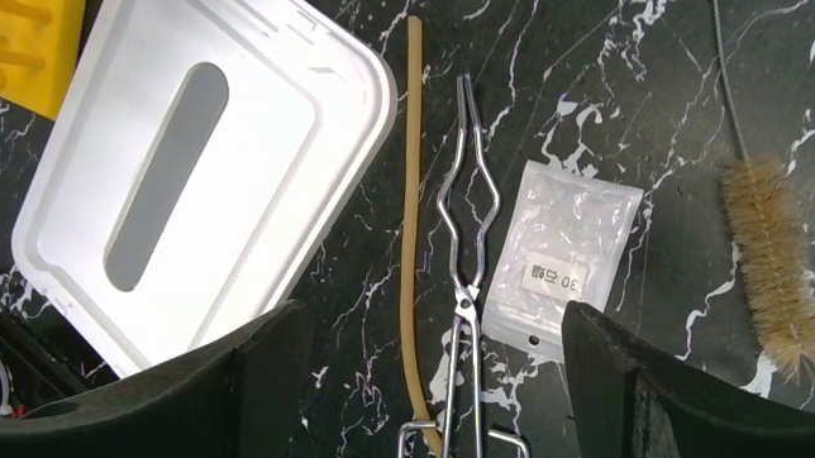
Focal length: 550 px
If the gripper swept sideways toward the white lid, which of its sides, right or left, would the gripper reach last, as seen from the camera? left
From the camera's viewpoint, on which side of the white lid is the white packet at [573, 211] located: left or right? right
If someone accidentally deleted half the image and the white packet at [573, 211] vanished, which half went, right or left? right
